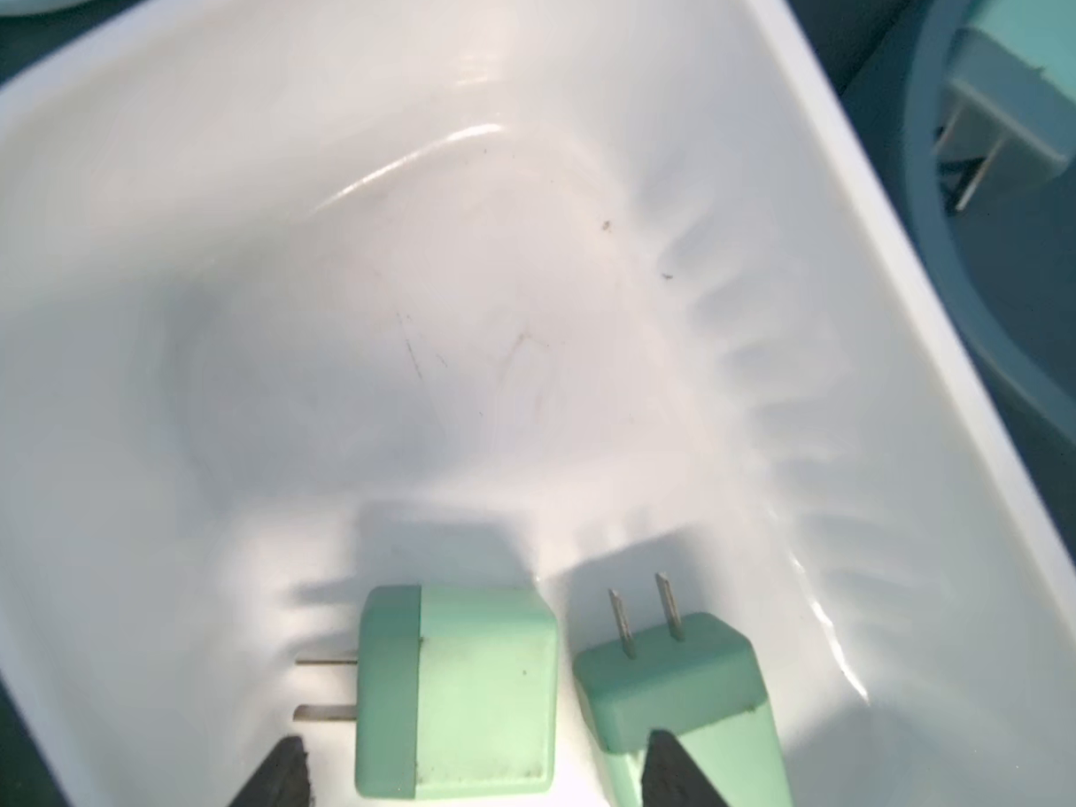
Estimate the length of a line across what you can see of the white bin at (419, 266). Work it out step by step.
Real span ≈ 15.9 cm
Edge pixels: (49, 763), (941, 310)
Span in pixels = √((941 − 49)² + (763 − 310)²) = 1000 px
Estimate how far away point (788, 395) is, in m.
0.130
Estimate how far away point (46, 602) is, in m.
0.106
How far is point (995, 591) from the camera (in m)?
0.106
